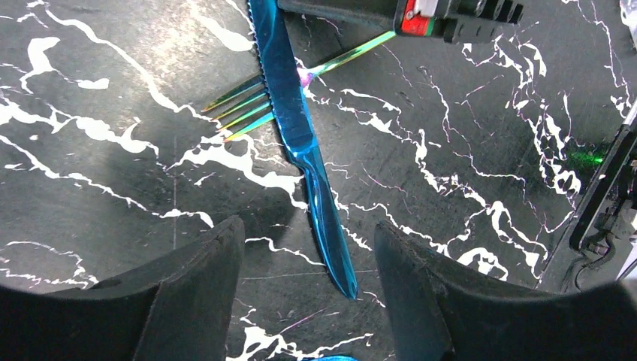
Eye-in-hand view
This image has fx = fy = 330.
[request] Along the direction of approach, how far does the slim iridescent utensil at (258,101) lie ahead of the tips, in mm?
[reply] 61 mm
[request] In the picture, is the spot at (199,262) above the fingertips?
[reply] no
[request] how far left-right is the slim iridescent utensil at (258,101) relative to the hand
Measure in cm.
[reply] left by 2.6 cm
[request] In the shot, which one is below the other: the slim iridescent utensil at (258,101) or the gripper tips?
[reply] the gripper tips
